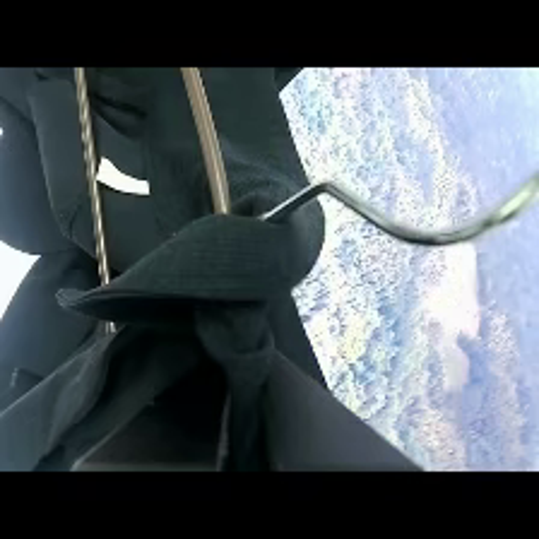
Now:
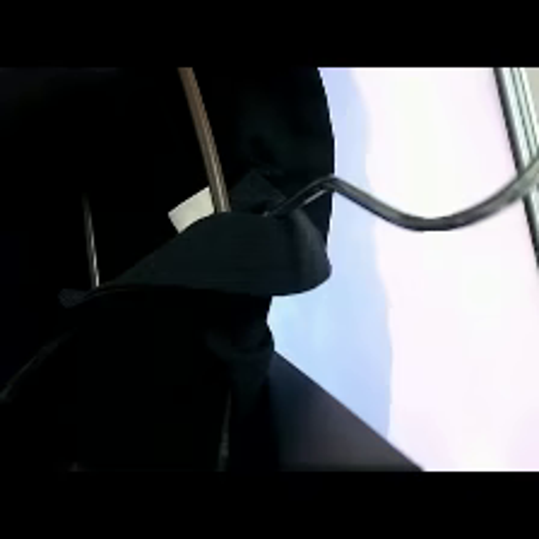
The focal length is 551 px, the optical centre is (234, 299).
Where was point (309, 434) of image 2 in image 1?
on the gripper
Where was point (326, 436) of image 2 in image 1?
on the gripper
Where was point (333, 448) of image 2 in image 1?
on the gripper
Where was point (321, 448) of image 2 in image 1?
on the gripper
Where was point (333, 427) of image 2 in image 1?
on the gripper
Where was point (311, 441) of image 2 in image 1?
on the gripper
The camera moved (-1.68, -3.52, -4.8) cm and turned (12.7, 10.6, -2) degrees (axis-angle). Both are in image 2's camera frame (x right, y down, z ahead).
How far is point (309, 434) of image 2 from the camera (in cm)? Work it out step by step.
Match in image 1: it moves with the camera, so can't triangulate
Depth ≈ 11.1 cm
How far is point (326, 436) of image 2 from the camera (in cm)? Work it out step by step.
Match in image 1: it moves with the camera, so can't triangulate
Depth ≈ 10.8 cm
